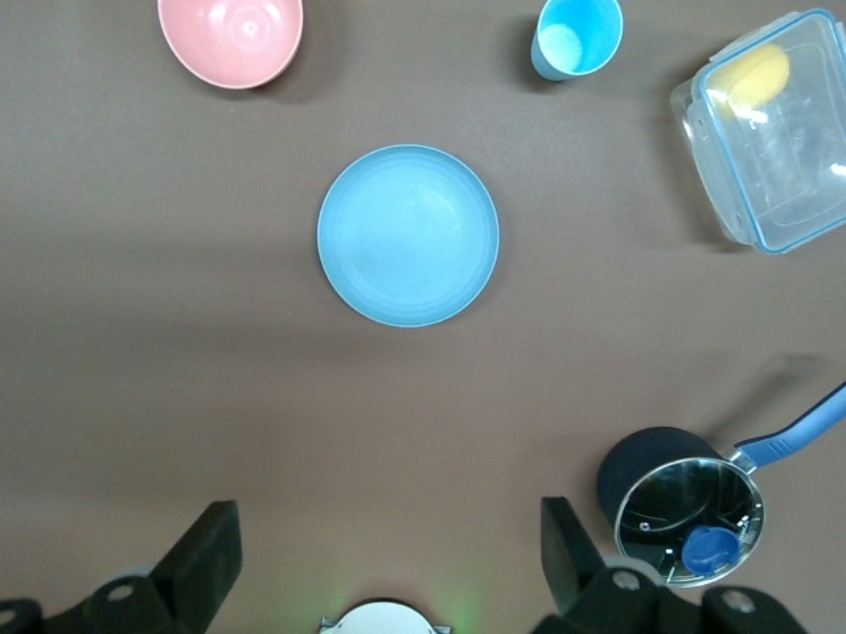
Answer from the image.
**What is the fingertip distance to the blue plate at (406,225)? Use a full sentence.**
The distance from the fingertips to the blue plate at (406,225) is 44.1cm.

